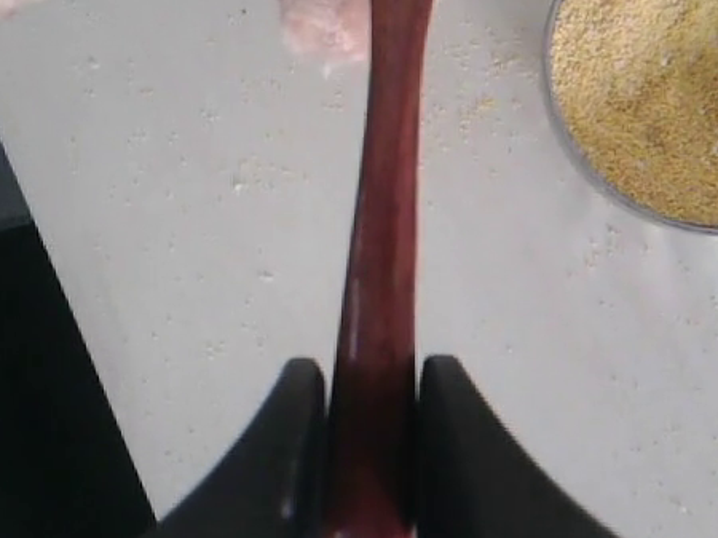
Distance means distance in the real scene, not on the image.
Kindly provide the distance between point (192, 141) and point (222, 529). about 332 millimetres
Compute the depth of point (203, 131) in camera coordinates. about 387 millimetres
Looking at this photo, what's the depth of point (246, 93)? about 384 millimetres
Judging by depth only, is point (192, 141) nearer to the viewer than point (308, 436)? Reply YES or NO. NO
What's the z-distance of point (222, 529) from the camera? about 75 millimetres
